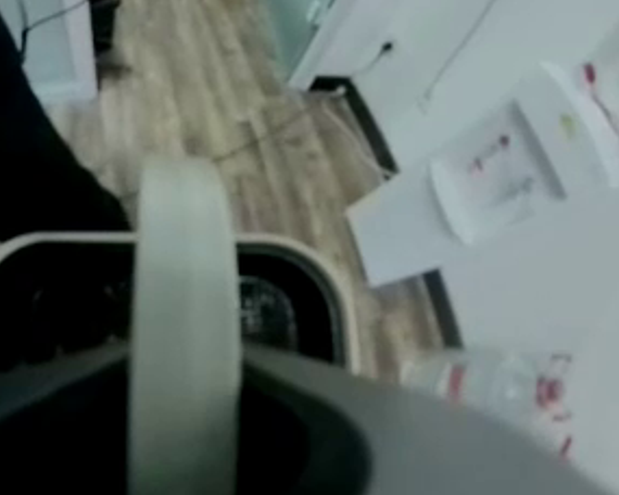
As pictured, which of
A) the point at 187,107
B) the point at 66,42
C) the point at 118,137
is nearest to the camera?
the point at 66,42

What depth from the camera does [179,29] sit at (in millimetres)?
1201

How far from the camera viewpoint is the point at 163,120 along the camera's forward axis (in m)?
1.04

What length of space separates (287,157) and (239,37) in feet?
2.24

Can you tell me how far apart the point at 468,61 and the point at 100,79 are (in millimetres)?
1315

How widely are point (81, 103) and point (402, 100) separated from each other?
1.24 metres

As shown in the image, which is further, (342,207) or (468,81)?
(342,207)

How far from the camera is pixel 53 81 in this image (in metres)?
0.79

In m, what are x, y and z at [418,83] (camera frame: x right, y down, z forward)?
(0.434, -0.576, 1.182)

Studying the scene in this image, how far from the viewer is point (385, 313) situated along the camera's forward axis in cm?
124.1

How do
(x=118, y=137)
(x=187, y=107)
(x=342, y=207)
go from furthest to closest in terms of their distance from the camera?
(x=342, y=207)
(x=187, y=107)
(x=118, y=137)

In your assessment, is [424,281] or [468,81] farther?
[424,281]

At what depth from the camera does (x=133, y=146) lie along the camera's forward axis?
958 mm

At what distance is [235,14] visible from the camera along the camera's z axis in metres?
1.39

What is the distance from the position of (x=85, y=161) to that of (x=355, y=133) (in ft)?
3.65

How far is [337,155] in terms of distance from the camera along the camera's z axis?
1.35 m

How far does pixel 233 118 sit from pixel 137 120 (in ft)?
1.22

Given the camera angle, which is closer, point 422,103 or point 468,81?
point 468,81

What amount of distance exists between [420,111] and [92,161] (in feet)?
3.91

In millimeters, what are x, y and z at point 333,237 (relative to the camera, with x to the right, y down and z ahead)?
(85, -34, 1225)

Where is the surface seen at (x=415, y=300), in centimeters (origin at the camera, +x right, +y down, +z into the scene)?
(40.1, 20.1, 132.4)

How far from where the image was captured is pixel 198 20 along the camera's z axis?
1.27 m

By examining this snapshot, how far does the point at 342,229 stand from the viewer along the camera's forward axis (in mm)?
1255
